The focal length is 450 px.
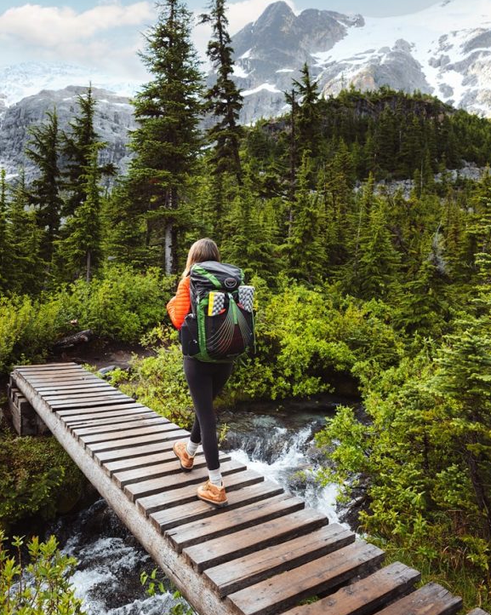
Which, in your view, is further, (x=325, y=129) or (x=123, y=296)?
(x=325, y=129)

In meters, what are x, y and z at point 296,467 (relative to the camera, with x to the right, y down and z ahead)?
(1.01, 3.20, 9.54)

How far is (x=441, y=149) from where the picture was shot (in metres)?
74.4

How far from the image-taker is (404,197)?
212 feet

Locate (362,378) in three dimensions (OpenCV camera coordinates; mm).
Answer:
(2385, 1416, 9554)

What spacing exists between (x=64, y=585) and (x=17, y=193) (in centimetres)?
2100

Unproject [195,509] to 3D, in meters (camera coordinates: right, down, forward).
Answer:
(-0.55, 2.14, 4.98)

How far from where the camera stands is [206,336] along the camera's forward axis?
442 cm

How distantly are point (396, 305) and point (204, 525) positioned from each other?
14.8 m

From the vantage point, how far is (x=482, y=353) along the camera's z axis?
195 inches

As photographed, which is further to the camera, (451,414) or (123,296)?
(123,296)

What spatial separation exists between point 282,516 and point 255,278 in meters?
11.0

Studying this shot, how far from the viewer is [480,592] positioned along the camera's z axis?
16.9 feet

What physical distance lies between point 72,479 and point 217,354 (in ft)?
17.3

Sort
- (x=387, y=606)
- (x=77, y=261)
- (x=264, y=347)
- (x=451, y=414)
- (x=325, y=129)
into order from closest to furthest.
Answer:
1. (x=387, y=606)
2. (x=451, y=414)
3. (x=264, y=347)
4. (x=77, y=261)
5. (x=325, y=129)

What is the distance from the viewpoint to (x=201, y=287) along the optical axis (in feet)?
14.5

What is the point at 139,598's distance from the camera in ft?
21.0

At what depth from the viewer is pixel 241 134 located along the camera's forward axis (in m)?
23.5

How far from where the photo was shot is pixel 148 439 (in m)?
6.92

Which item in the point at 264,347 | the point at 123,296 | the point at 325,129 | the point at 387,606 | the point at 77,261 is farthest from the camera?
the point at 325,129

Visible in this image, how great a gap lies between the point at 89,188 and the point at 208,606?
668 inches

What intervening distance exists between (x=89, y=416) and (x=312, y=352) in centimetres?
705

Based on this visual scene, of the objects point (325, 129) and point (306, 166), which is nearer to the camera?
point (306, 166)
